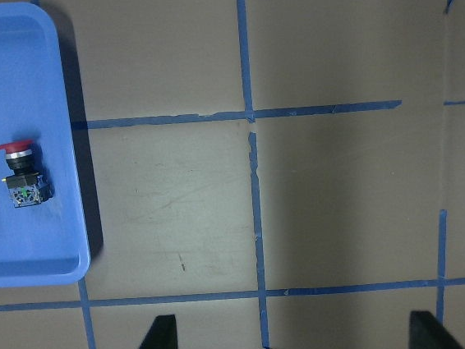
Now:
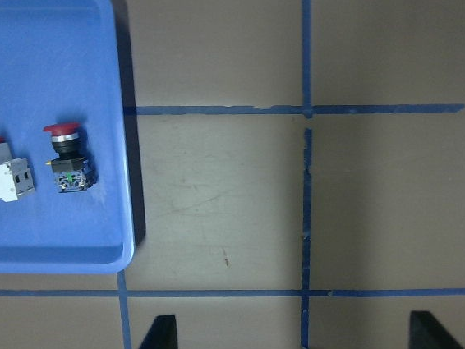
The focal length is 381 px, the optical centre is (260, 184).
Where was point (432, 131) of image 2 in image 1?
[371, 129]
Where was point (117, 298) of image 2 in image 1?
[79, 309]
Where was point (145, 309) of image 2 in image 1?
[108, 319]
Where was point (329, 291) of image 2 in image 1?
[285, 291]
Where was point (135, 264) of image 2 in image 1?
[95, 273]
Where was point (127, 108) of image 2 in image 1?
[78, 123]
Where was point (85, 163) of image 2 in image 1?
[39, 177]
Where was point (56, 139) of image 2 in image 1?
[9, 156]
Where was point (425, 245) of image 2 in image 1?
[376, 240]
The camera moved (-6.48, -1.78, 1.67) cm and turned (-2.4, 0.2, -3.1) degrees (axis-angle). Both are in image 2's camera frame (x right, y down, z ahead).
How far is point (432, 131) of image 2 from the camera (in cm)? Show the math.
Same point in image 1: (371, 129)
Lens distortion: small
Corrected for the turn = (371, 129) rotated by (2.4, -0.2, 3.1) degrees = (374, 119)
Parallax in x = 374 − 432 = -58 px
Pixels from centre = 374 − 260 = 114 px
Depth = (focal length × move right − pixels from centre × move ahead) ÷ parallax = (381 × (-6.48) − 114 × 1.67) ÷ (-58) = (-2468.88 − 190.38) ÷ (-58) = -2659.26 ÷ (-58) = 45.8 cm
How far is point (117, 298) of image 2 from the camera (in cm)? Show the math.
Same point in image 1: (79, 309)
Lens distortion: small
Corrected for the turn = (79, 309) rotated by (2.4, -0.2, 3.1) degrees = (74, 282)
Parallax in x = 74 − 117 = -43 px
Pixels from centre = 74 − 260 = -186 px
Depth = (focal length × move right − pixels from centre × move ahead) ÷ parallax = (381 × (-6.48) − (-186) × 1.67) ÷ (-43) = (-2468.88 − (-310.62)) ÷ (-43) = -2158.26 ÷ (-43) = 50.2 cm
